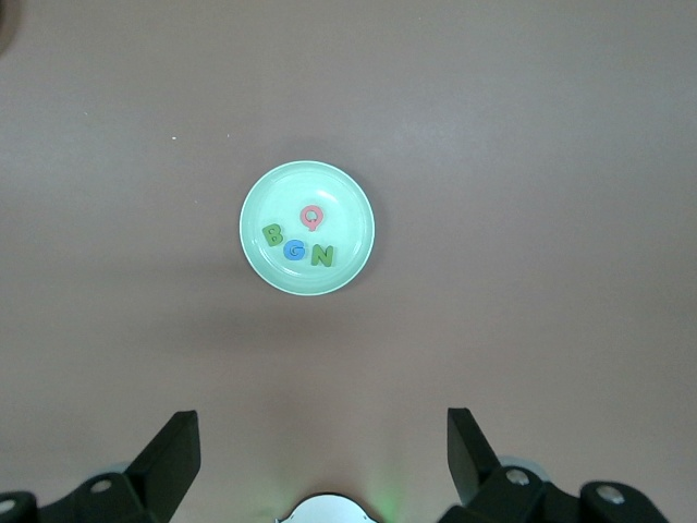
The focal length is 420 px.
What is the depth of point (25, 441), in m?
0.712
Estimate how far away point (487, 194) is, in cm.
62.8
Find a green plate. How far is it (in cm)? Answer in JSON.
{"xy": [306, 218], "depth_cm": 63.6}
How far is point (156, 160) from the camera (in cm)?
62.8
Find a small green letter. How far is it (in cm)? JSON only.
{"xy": [320, 255], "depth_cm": 64.4}
